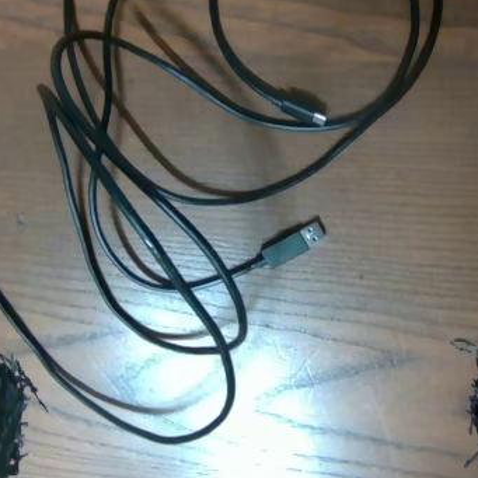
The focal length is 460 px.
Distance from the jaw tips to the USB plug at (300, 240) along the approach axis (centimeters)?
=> 18.3 centimeters.
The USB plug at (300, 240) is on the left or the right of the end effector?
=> Right.
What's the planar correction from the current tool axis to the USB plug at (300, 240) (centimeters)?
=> 3.8 centimeters to the right / 4.7 centimeters down.
